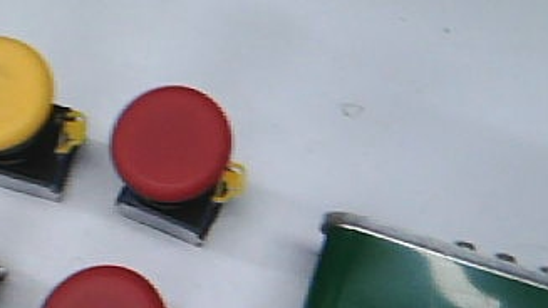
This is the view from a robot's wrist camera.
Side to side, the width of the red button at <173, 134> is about 3.7 centimeters.
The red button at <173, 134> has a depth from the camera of 25.5 centimeters.
